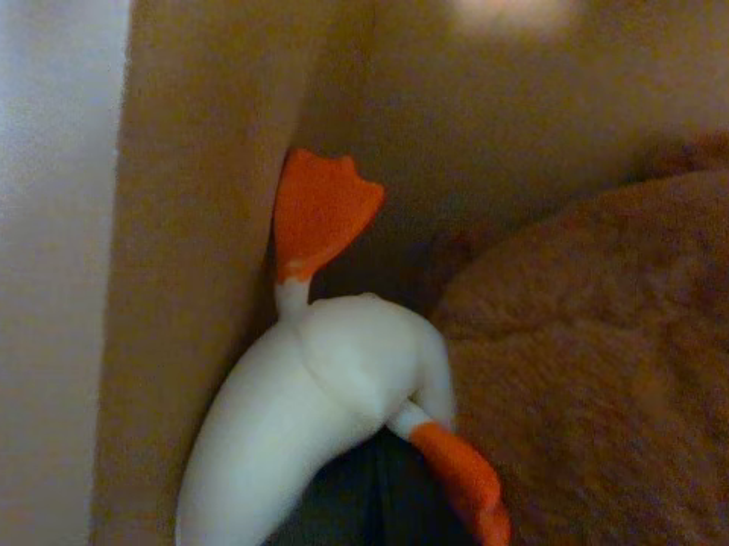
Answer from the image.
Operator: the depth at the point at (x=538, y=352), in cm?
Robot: 9 cm
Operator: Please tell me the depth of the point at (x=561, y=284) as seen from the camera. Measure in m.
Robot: 0.09 m
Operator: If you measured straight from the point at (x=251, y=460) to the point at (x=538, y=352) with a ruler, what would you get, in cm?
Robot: 5 cm
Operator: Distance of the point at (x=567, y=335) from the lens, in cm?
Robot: 9 cm
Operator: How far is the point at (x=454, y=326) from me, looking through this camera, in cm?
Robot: 9 cm
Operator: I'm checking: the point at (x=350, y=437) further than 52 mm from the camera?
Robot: Yes
